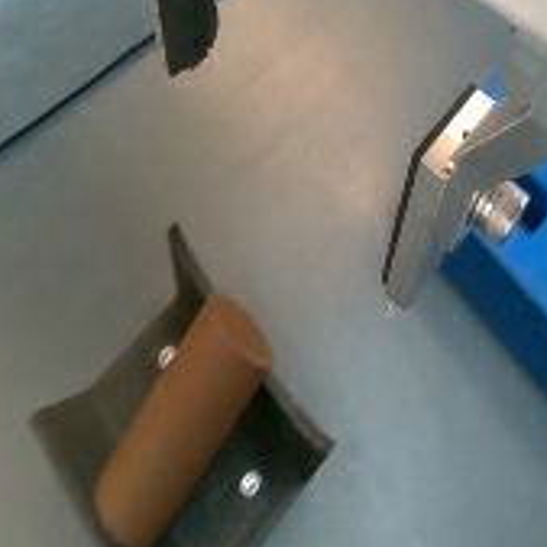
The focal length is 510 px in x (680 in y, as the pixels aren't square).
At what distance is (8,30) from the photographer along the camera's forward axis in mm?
344

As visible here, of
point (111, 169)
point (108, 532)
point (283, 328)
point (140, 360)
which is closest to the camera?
point (108, 532)

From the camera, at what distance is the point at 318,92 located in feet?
1.32

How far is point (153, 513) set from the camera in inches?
9.86

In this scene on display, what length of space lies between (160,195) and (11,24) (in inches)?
5.44

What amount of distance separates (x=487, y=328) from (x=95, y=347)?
26.2cm

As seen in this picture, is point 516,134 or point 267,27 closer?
point 516,134

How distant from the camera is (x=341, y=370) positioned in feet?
1.09

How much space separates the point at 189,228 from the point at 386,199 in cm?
14.6

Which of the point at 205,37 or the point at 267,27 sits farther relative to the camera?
the point at 267,27

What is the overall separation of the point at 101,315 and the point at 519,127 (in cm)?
28.7

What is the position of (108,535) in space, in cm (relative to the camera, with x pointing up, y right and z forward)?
(-9.9, -8.3, 25.6)

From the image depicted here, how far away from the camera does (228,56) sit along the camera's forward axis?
1.328ft

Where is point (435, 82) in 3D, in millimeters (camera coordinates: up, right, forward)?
(119, 134, 416)

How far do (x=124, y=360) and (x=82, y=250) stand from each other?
0.229 ft

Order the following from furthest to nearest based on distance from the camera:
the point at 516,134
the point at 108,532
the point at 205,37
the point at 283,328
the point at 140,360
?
the point at 283,328, the point at 140,360, the point at 108,532, the point at 205,37, the point at 516,134

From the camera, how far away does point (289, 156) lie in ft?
1.25

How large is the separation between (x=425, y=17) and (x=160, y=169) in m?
0.26

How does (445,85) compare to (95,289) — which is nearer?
(95,289)

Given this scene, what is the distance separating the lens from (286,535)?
297 mm

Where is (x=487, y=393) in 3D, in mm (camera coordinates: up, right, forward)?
(-59, 140, 336)

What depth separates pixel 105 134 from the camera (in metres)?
0.37

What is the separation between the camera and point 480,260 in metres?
0.32
